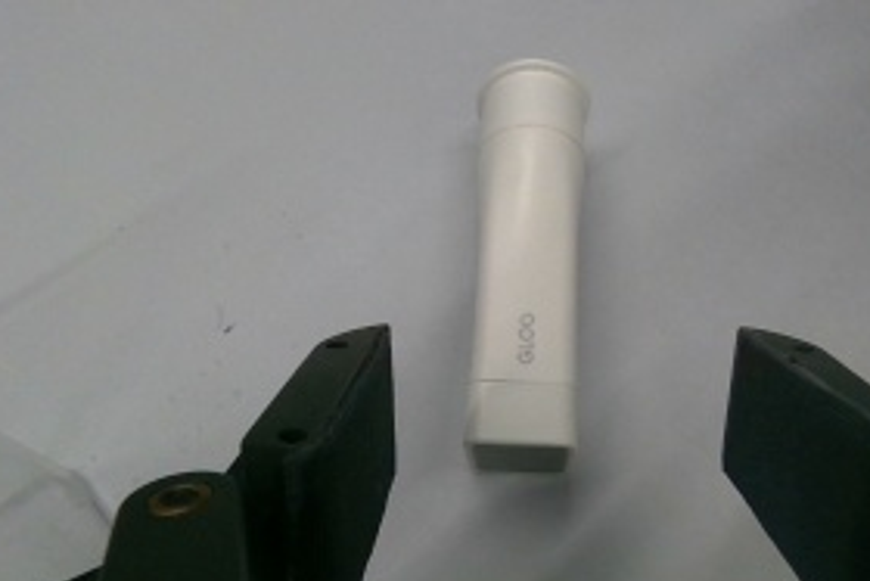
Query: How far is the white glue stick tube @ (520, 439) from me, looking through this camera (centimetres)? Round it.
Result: 12 centimetres
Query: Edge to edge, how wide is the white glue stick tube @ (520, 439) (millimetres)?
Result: 19 millimetres
